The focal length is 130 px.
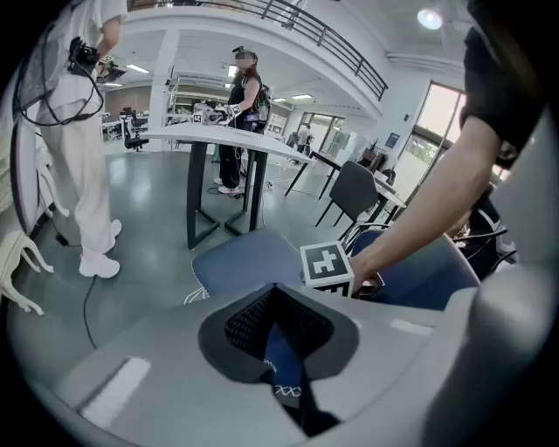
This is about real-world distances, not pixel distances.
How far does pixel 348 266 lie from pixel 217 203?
139.6cm

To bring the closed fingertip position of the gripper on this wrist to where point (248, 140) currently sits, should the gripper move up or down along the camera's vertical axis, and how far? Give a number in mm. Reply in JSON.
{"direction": "up", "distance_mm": 411}

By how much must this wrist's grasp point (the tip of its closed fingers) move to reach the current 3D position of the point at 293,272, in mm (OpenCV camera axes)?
(54, 140, 363)

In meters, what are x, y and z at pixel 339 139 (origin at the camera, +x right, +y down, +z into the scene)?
(2.153, -2.822, 3.820)

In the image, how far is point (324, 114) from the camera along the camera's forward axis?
4.12 m

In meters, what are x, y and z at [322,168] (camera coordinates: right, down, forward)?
(1.595, -1.846, 4.208)

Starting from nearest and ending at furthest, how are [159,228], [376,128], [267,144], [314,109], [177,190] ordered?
[267,144]
[159,228]
[177,190]
[376,128]
[314,109]

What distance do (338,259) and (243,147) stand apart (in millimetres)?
462

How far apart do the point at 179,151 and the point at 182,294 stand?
3.00 meters

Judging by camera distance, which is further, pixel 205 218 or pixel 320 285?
pixel 205 218

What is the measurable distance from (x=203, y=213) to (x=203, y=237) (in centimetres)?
27.6

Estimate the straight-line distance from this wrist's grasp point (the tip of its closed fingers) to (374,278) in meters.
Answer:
0.21

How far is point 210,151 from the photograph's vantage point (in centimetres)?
231.3

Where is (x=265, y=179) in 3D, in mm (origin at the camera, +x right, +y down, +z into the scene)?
(-180, -728, 2204)

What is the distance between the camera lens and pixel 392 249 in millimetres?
169

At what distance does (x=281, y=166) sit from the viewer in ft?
10.46

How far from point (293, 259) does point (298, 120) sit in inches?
234.61

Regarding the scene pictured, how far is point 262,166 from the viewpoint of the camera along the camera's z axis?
0.69 meters

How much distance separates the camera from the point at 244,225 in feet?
3.96

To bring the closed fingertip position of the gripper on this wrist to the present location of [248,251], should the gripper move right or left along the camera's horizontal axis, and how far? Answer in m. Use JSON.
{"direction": "left", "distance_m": 0.114}

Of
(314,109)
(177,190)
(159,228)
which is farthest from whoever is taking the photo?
(314,109)

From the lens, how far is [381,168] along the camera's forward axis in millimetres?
2886

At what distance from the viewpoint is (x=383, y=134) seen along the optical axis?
2781 millimetres

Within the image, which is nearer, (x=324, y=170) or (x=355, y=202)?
(x=355, y=202)

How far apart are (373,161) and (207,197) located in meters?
3.92

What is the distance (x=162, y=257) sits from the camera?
0.72 m

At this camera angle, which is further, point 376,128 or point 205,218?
point 376,128
